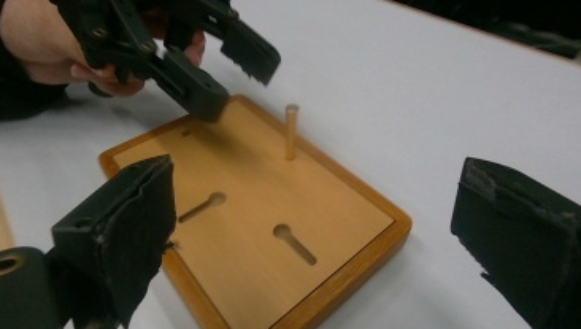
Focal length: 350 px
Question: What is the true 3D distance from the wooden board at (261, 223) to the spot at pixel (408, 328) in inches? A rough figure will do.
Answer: distance from the wooden board at (261, 223) to the spot at pixel (408, 328) is roughly 4 in

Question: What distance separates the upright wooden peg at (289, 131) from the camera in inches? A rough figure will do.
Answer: Seen from the camera, the upright wooden peg at (289, 131) lies at a depth of 8 in.

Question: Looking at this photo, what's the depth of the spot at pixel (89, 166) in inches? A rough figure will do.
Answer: The camera depth at the spot at pixel (89, 166) is 10 in.

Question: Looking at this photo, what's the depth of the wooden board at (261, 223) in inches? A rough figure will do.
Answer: The estimated depth of the wooden board at (261, 223) from the camera is 8 in.

